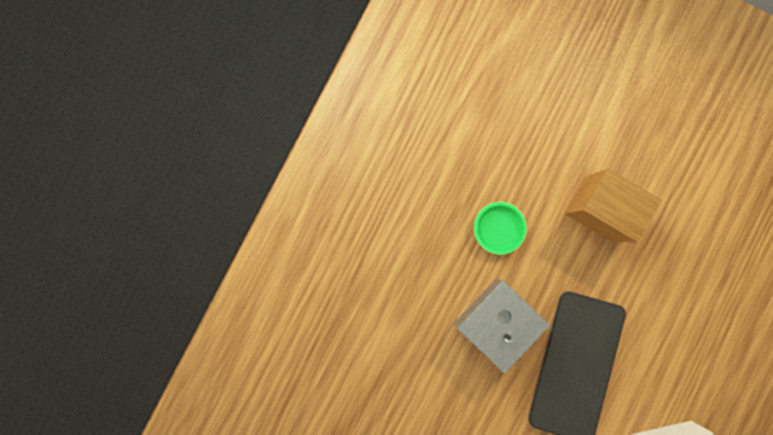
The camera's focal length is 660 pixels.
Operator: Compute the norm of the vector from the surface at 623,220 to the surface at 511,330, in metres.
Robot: 0.165
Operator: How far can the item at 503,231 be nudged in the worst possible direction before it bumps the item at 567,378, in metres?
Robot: 0.076
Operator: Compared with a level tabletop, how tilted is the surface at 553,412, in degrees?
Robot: 0
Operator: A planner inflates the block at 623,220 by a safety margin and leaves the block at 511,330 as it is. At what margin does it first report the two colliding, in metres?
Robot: 0.109
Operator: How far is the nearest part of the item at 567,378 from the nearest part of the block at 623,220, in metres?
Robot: 0.068
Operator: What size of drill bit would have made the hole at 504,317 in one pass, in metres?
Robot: 0.015
